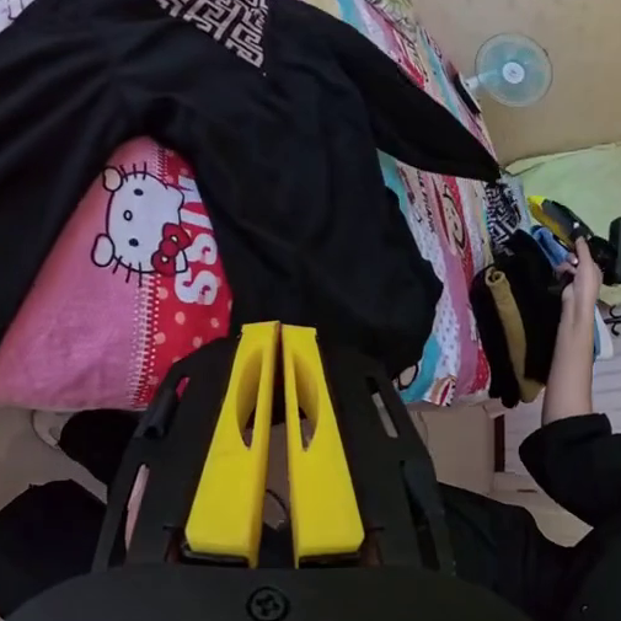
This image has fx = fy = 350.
How far is the spot at pixel x=546, y=283 from where the picture was taken in cm?
Looking through the camera, the spot at pixel x=546, y=283 is about 66.1 cm away.

Could you estimate how far the spot at pixel x=451, y=352 is from the camera in cm?
The distance from the camera to the spot at pixel x=451, y=352 is 54.3 cm.

Let me know whether the spot at pixel x=52, y=331 is farther from the camera than 40 cm. Return a boolean.
False

From this vantage point, how far off is the spot at pixel x=166, y=185 in cm?
The camera sees the spot at pixel x=166, y=185 at a depth of 23.7 cm.

Out of the spot at pixel x=219, y=138 and the spot at pixel x=62, y=151, which one is the farther away?
In terms of distance to the camera, between the spot at pixel x=219, y=138 and the spot at pixel x=62, y=151 the larger belongs to the spot at pixel x=219, y=138.

